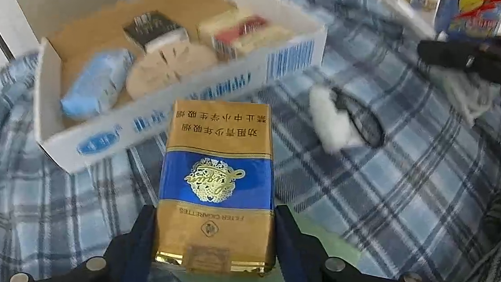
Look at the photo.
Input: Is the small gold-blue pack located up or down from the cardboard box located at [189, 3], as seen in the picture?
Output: down
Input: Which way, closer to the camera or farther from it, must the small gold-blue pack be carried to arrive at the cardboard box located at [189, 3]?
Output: farther
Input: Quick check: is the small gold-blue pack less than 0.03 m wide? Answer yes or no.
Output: no
